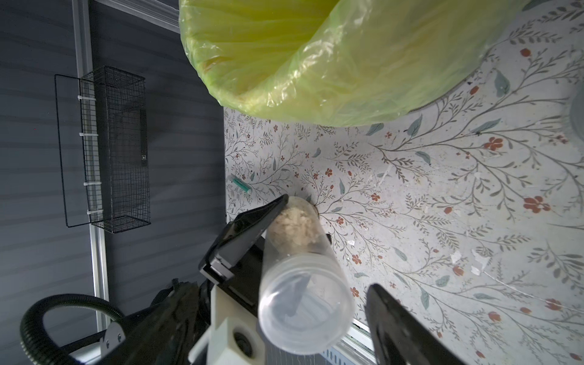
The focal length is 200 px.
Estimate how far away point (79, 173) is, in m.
0.54
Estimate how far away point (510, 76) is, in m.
0.24
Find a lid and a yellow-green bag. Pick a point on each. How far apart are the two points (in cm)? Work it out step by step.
Lid: at (321, 321), depth ≈ 10.9 cm
Yellow-green bag: at (327, 62), depth ≈ 9.5 cm
Difference across the image ≈ 12.1 cm
Depth difference = 10.9 − 9.5 = 1.4 cm
Distance = √(difference across the image² + depth difference²) = √(12.1² + 1.4²) = 12.2 cm
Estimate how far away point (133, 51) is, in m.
0.61
